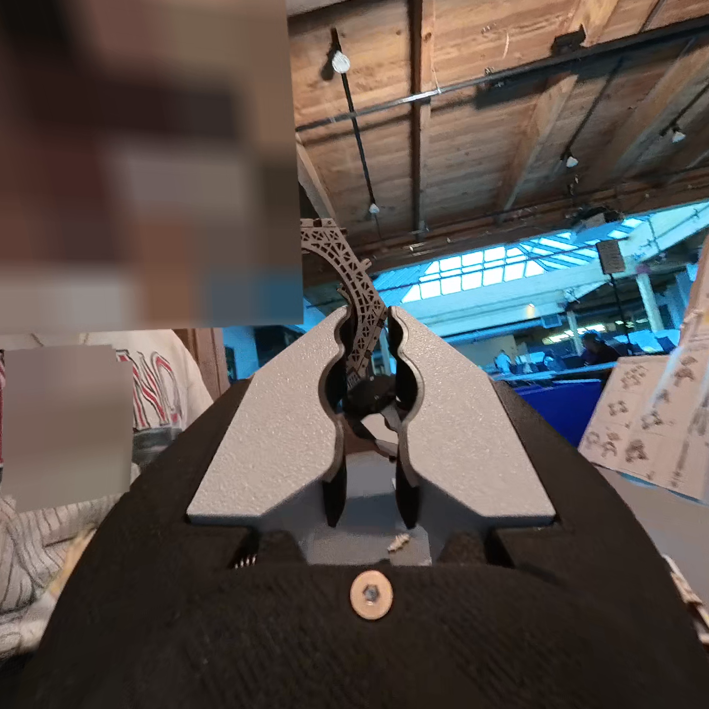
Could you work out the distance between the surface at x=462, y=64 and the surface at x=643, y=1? 1.38 metres
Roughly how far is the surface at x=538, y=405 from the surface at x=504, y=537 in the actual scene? 0.61 metres
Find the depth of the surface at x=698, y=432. 0.34 metres
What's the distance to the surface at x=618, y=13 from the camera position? 2.66 metres
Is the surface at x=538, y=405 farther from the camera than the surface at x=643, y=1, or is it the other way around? the surface at x=643, y=1
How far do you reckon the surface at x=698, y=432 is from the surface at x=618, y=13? 3.99 metres
